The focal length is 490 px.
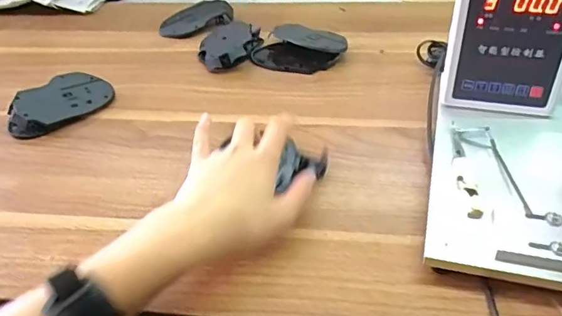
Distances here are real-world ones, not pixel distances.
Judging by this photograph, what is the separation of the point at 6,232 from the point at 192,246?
210 mm

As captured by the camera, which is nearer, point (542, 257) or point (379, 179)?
point (542, 257)

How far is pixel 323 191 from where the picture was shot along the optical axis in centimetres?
45.8

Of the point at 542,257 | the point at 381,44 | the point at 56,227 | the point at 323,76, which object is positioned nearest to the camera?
the point at 542,257

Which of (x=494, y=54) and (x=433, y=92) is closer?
(x=494, y=54)

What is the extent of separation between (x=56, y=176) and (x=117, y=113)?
0.12 m

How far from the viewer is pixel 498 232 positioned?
36.9cm

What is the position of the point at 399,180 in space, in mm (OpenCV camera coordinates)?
(113, 21, 461)

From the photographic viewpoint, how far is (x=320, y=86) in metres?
0.60

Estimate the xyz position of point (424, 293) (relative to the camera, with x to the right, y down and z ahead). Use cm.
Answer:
(10.9, 10.2, 36.9)

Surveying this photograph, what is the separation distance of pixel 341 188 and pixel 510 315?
0.583ft

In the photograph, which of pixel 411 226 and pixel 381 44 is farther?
pixel 381 44

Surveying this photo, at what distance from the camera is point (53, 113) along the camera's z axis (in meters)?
0.56

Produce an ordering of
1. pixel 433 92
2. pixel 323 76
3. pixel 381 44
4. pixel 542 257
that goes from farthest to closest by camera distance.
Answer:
pixel 381 44, pixel 323 76, pixel 433 92, pixel 542 257

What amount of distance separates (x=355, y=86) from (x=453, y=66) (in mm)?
147

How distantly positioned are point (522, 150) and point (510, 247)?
130 millimetres

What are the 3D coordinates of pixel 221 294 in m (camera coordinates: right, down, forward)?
(-0.047, 0.107, 0.381)

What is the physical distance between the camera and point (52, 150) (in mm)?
532

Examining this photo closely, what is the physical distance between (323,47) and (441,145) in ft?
0.79

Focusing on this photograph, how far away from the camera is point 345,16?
771 mm

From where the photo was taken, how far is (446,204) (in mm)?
397

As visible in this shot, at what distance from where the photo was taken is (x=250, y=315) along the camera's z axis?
0.37 m

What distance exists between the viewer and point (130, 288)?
0.32m
